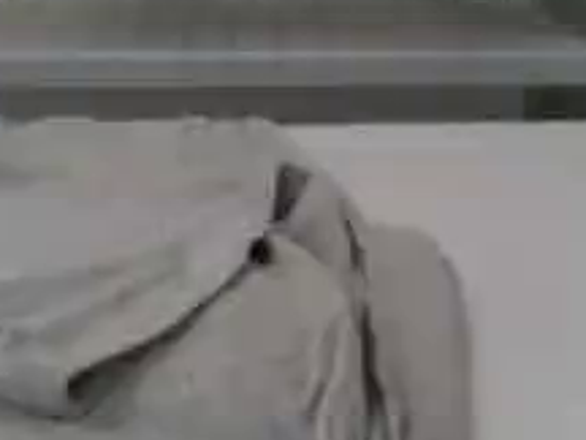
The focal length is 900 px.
Q: What's the distance to the point at column 324, row 403 from the camera position, in inches?
A: 10.7 in.
Q: Does the point at column 367, row 240 fall at a range of less than 6 in from the camera? (Y/N)
A: N.
Q: The point at column 90, row 47 vs the point at column 240, row 294: how much deeper into the scene is the first, in inches?
A: 31.1 in.
Q: please estimate depth for the point at column 161, row 9
In inches, please.
A: 53.1 in.
Q: Work out how far the point at column 438, row 232 is from the camera's viewpoint. In inches, please.
A: 16.2 in.
Q: Tell me the distance from the viewpoint to the point at column 416, row 199. In inches, please.
A: 17.9 in.
Q: In three-dimensional space, how far apart are the point at column 416, row 199 and the point at column 240, row 294, in inches?
A: 5.7 in.
